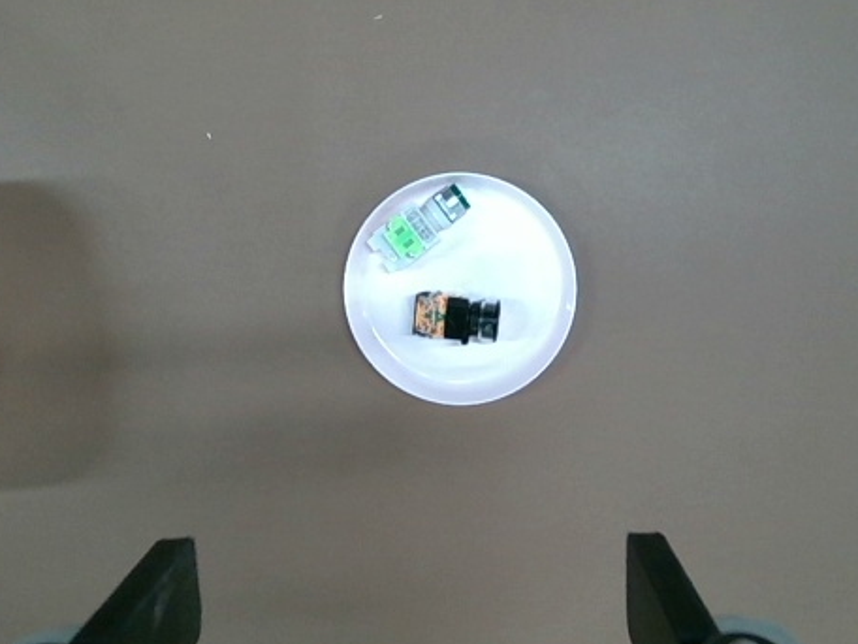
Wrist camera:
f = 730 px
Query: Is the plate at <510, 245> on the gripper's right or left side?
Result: Right
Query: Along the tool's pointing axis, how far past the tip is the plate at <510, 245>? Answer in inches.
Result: 17.0 in
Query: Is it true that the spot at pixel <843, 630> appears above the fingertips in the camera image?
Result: No
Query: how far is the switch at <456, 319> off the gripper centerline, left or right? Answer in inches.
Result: 0.5 in right
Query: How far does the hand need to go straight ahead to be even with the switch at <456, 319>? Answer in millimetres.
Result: 405 mm
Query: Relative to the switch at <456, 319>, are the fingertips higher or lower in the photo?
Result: Lower
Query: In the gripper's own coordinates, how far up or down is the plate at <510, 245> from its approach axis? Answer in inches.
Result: 1.6 in up
